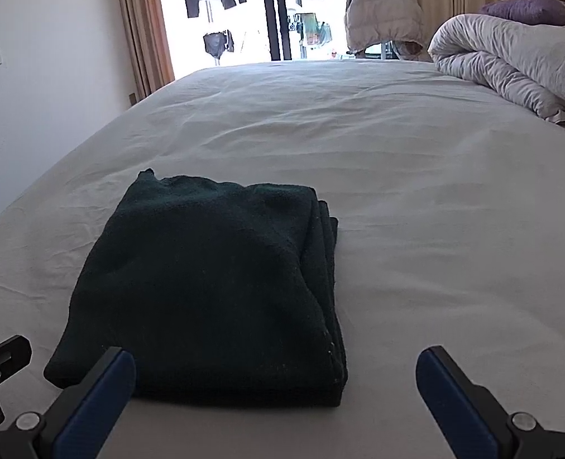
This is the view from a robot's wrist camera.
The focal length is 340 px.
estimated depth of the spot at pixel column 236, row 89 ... 102.8 centimetres
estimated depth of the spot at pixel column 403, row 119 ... 66.7 centimetres
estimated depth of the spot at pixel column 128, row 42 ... 209.5 centimetres
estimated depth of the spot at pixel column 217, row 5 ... 312.9 centimetres
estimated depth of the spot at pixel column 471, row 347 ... 22.5 centimetres
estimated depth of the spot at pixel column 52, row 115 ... 145.4 centimetres
